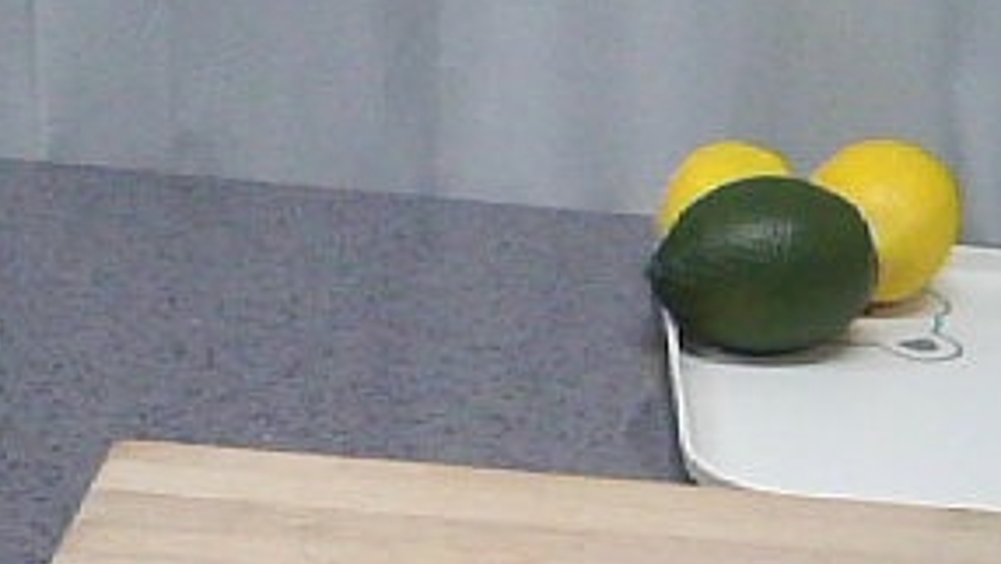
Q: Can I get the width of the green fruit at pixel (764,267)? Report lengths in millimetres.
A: 85 millimetres
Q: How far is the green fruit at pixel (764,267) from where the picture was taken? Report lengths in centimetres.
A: 63.8 centimetres
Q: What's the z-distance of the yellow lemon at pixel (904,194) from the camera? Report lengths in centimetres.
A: 70.3 centimetres
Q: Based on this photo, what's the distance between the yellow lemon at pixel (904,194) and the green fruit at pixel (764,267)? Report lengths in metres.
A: 0.101 metres
